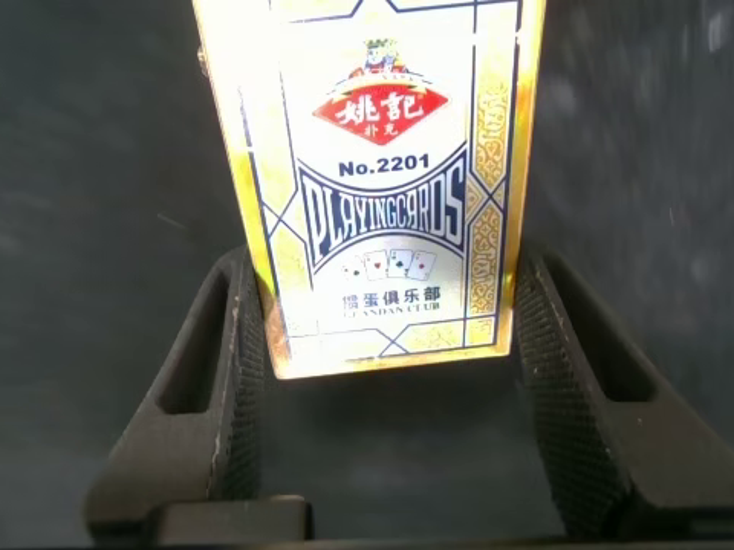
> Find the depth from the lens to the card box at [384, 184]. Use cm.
9.8
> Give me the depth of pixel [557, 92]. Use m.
0.169
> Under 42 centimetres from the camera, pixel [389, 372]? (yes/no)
yes
